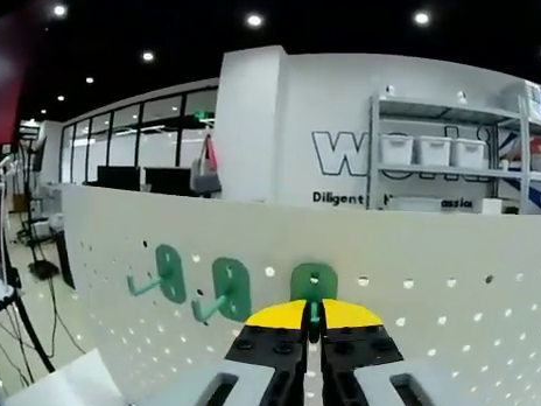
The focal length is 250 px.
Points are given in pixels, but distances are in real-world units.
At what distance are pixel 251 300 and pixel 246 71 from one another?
274.1cm

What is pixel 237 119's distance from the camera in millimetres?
2499

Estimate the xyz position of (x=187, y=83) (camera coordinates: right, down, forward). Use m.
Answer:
(-1.429, -1.880, 3.516)

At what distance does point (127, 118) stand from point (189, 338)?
199.94 inches

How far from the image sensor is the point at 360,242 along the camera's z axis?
117 mm

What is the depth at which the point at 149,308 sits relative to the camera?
0.595 feet

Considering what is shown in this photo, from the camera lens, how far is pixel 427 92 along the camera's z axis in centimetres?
206.7

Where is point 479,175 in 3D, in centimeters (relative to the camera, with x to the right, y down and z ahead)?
(217.5, -25.7, 189.2)

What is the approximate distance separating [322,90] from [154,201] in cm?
266.6

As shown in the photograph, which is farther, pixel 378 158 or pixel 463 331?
pixel 378 158

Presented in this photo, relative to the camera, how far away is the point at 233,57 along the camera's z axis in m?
2.476

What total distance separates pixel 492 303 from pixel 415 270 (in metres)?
0.062

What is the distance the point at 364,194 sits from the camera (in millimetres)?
2391

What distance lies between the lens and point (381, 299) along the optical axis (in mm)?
116

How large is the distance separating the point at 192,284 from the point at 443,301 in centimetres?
15.6

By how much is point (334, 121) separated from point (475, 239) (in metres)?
2.555

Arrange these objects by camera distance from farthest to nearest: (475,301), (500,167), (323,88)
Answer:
(323,88), (500,167), (475,301)

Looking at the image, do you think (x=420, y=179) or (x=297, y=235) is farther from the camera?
(x=420, y=179)

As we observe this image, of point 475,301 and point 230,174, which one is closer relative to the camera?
point 475,301

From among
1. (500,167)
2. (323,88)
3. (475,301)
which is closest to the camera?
(475,301)

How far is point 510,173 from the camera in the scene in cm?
138.6

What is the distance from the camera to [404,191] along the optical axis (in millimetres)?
2212

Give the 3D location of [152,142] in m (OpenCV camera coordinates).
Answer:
(-2.075, -0.974, 3.819)
